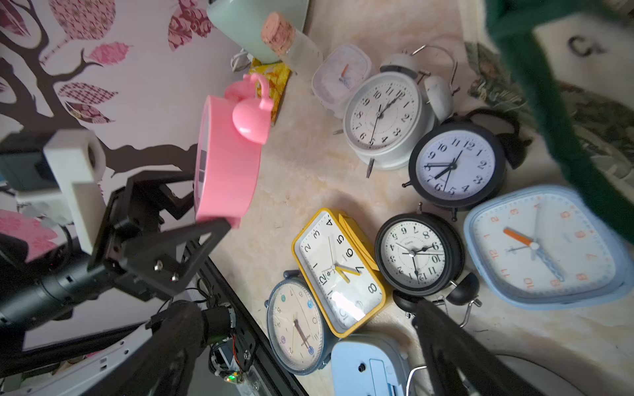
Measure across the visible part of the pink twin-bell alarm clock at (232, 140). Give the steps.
Physical size ≈ 11.7 cm
Opposite edges: (221, 217), (242, 81)
Apparent size = √((242 - 221)² + (217 - 81)²) = 138 px
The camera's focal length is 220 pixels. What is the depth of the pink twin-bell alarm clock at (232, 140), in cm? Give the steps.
Distance from the camera = focal length × physical size / apparent size = 220 × 11.7 / 138 = 18.7 cm
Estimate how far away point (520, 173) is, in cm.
22.9
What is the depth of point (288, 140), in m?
0.467
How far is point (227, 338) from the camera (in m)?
0.466
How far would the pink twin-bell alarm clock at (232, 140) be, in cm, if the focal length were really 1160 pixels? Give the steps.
Distance from the camera = focal length × physical size / apparent size = 1160 × 11.7 / 138 = 98.3 cm
